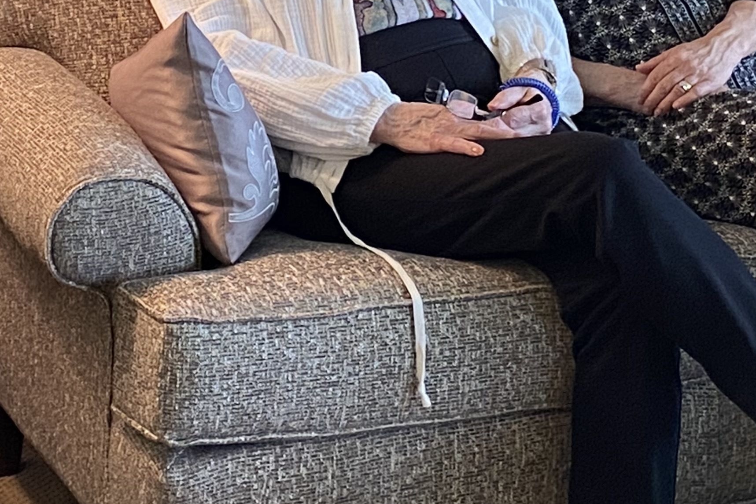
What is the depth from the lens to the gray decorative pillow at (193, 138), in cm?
206.1
